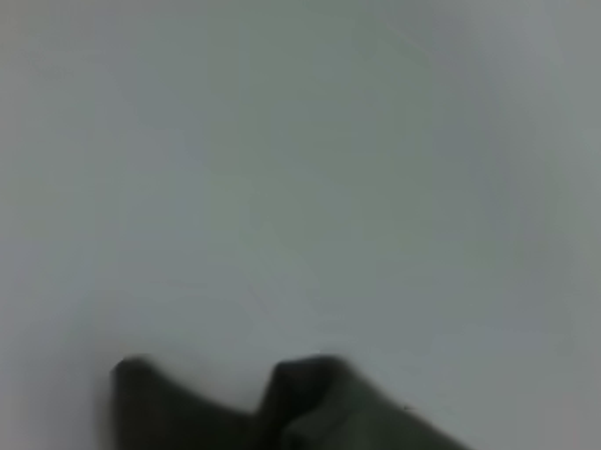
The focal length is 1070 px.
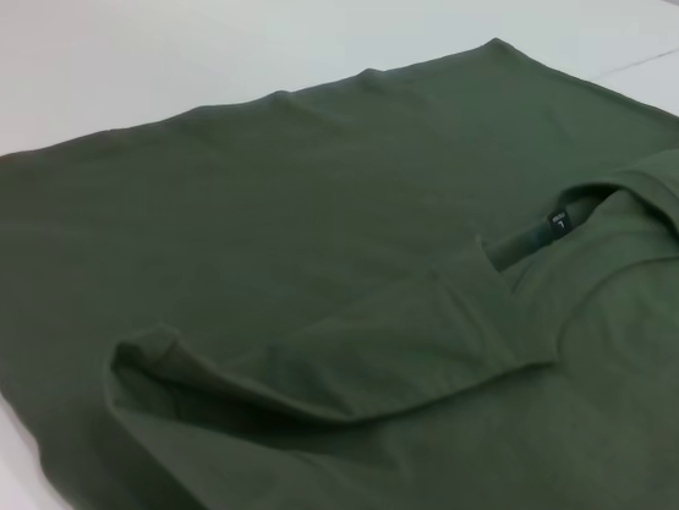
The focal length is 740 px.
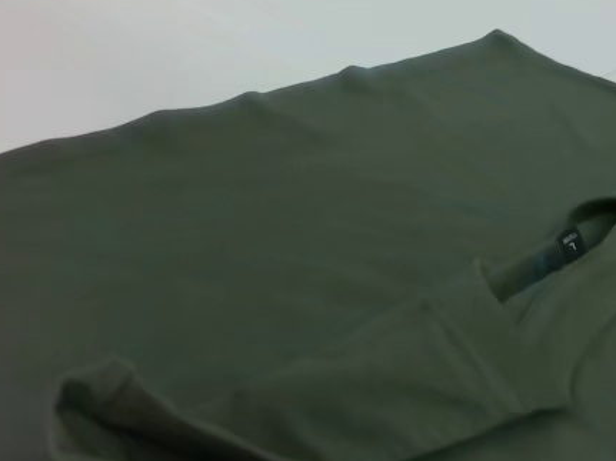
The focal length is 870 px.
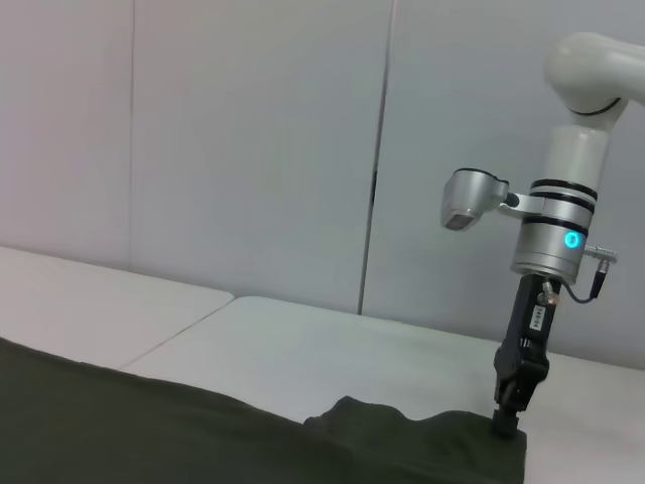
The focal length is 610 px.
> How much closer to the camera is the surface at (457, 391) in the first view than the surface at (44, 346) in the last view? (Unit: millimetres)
274 mm
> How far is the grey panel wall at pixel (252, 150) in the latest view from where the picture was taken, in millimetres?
approx. 885 mm
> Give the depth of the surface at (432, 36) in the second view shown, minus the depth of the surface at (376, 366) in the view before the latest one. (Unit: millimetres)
358 mm
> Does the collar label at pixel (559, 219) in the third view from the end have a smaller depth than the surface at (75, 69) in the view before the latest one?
yep
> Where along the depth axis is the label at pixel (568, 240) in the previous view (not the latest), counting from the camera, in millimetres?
approx. 432 mm
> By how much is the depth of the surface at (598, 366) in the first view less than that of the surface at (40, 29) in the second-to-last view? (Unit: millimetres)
133 mm
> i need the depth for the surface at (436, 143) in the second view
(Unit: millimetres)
approx. 521 mm
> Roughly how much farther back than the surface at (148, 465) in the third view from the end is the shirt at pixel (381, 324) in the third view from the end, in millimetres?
approx. 80 mm
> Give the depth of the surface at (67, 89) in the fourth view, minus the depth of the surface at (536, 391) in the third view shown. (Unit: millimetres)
607 mm
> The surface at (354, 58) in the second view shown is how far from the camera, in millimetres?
approx. 639 mm
